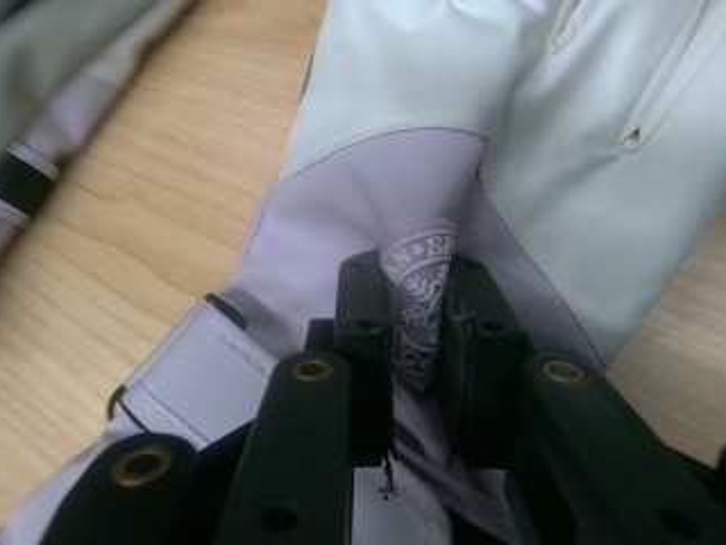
Can you tell how far point (60, 453) is from the camera, in mm? Digits only.
Answer: 155
Can you tell how far point (175, 216) is from the camera, in mm? Digits only.
Answer: 174
Can you tell how far the lilac-and-white padded fabric glove at (561, 146) is from the camera, in mm? Digits only.
Answer: 86
Can you tell how far point (91, 212) is from the camera, in mm? Digits only.
Answer: 182
Can you tell how far point (193, 300) is from the camera, in mm? Digits only.
Answer: 163
Can you tell how far point (665, 87) is from the camera, in mm? Digits only.
Answer: 83
What's the depth to point (693, 85), in mm? Digits only.
Answer: 82
